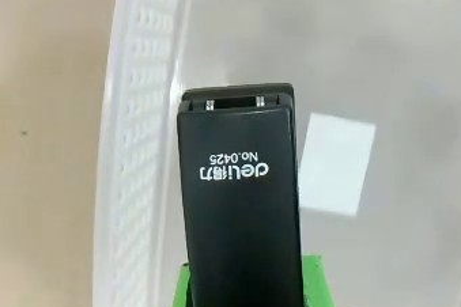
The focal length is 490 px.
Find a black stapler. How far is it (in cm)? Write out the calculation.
Location: (238, 246)
Edges: (190, 282), (302, 275)
Size in the image = √((302 − 190)² + (282 − 275)²) = 112 px
Physical size ≈ 2.7 cm
Depth = focal length × physical size ÷ size in the image = 490 × 2.7 ÷ 112 = 11.8 cm
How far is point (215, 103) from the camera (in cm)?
11.2
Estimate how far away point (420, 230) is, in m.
0.272
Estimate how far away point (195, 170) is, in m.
0.112
